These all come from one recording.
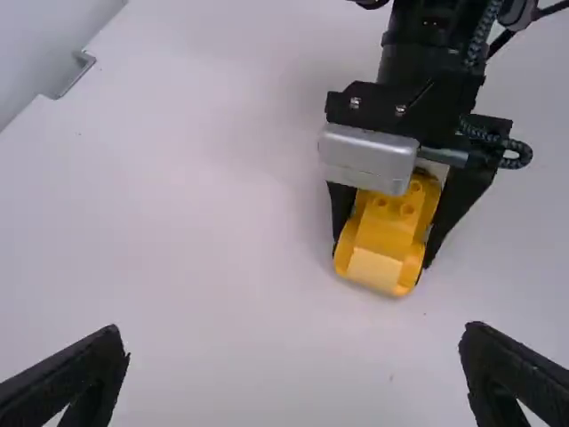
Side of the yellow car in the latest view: right.
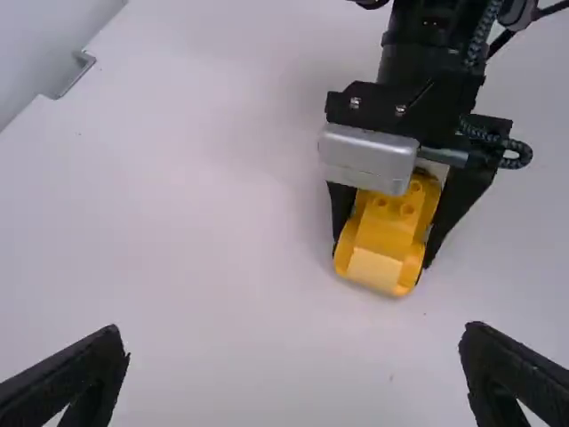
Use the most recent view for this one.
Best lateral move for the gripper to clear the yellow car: left.
